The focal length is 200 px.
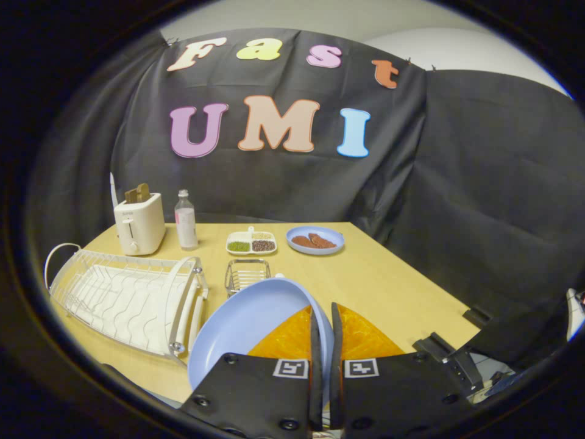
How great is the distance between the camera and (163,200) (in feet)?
2.816

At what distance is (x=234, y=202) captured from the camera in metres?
0.936

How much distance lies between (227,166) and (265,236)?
1.468 feet

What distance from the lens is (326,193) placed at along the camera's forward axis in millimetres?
975

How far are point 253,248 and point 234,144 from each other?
578 millimetres

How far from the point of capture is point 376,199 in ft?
3.385

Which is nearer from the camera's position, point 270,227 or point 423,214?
point 270,227

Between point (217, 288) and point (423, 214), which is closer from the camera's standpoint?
point (217, 288)

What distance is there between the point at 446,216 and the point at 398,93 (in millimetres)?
914

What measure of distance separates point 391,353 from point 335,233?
2.177 feet

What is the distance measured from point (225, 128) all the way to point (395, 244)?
1198 millimetres

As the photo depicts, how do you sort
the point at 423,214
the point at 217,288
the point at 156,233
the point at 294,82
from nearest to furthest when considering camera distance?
the point at 217,288, the point at 156,233, the point at 294,82, the point at 423,214

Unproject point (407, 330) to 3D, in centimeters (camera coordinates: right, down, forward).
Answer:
(22.5, 26.2, 29.6)

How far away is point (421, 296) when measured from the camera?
0.400 metres

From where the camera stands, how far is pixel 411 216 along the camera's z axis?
3.325 feet

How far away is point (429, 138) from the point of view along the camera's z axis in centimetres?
89.5

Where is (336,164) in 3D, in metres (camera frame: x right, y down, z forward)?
(0.213, -0.321, 0.951)

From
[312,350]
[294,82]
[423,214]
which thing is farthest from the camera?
[423,214]

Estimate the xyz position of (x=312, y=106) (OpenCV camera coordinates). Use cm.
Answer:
(7.4, -64.8, 84.2)

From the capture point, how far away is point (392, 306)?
0.374 metres

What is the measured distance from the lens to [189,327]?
277mm

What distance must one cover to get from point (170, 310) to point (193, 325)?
0.075 meters

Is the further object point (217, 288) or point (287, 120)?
point (287, 120)
